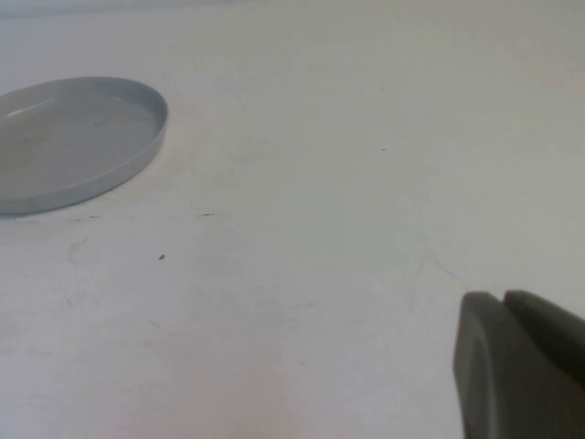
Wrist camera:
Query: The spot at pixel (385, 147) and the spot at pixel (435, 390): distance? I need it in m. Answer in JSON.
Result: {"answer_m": 0.221}
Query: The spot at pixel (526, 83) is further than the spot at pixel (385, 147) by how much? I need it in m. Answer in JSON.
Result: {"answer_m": 0.068}
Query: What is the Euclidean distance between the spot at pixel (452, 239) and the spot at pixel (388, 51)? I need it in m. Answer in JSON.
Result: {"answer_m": 0.301}
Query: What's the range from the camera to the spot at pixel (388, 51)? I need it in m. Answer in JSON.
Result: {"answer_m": 0.582}
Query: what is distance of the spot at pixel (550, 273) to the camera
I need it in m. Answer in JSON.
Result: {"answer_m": 0.323}
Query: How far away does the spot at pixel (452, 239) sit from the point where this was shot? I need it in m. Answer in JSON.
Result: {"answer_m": 0.350}
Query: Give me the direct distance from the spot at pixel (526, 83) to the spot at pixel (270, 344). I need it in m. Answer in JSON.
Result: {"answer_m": 0.364}
